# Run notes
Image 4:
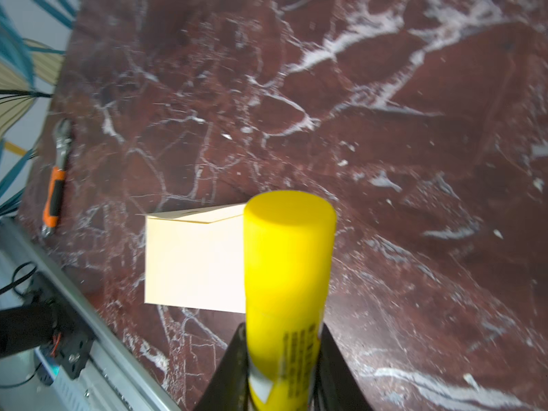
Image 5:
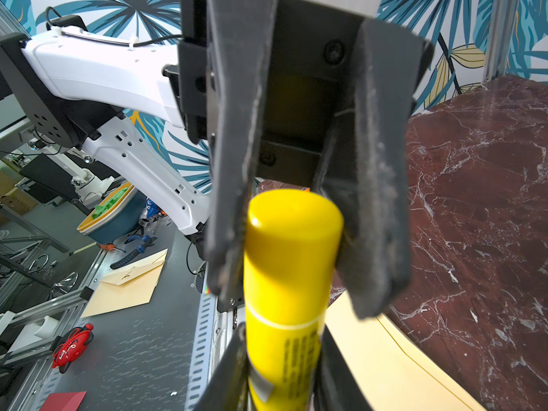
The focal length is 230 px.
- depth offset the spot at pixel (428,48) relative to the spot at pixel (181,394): -29.8 cm
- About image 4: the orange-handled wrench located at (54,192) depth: 42.2 cm
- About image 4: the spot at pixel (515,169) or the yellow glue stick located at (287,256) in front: the yellow glue stick located at (287,256)
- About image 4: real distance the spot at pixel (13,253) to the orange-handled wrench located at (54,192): 19.6 cm
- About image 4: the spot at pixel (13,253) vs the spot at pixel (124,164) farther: the spot at pixel (13,253)
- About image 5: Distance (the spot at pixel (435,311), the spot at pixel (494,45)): 66.3 cm
